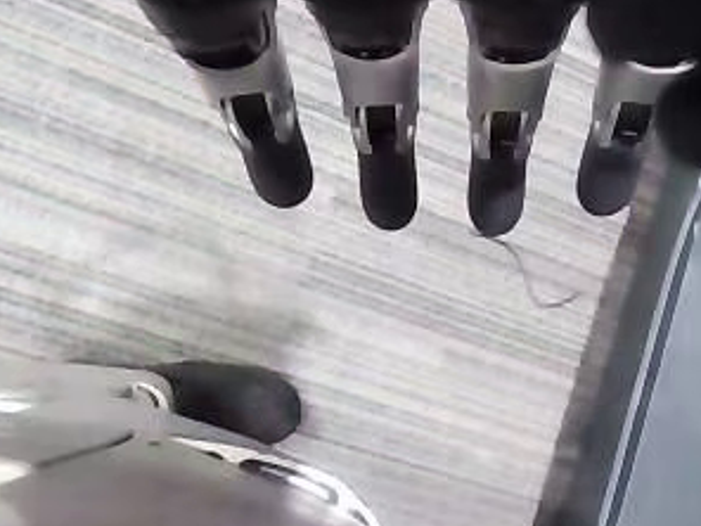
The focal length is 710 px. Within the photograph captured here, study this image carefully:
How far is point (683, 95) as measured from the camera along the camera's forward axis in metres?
0.069

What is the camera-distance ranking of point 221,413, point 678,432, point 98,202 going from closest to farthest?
point 678,432 → point 221,413 → point 98,202

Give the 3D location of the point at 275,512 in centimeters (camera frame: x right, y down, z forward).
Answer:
(-1.5, 5.1, 14.7)

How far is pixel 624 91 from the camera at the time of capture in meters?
0.151

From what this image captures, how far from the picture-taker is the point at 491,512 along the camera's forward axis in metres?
0.567

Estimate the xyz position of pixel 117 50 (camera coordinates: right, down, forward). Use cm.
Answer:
(-16.5, -15.0, 60.0)

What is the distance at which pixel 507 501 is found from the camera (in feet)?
1.871

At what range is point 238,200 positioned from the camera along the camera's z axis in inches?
23.29

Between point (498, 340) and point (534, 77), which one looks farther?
point (498, 340)

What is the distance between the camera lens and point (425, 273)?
59.8 centimetres

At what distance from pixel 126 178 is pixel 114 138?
0.030 m

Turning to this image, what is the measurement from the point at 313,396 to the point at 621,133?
1.429 feet

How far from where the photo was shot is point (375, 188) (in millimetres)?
199

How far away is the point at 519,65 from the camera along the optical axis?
5.85 inches

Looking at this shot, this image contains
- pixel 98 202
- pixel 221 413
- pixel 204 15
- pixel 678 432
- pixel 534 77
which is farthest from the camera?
pixel 98 202

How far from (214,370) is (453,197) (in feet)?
0.782

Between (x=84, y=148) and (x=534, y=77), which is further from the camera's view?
(x=84, y=148)

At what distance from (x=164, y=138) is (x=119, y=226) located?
7.4 cm

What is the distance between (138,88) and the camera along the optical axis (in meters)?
0.597

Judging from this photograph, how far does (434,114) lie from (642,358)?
0.887ft

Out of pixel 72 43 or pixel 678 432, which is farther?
pixel 72 43

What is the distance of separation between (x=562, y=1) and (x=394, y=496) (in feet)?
1.733

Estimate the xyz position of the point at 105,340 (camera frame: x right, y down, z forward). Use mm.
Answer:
(-176, 59, 564)
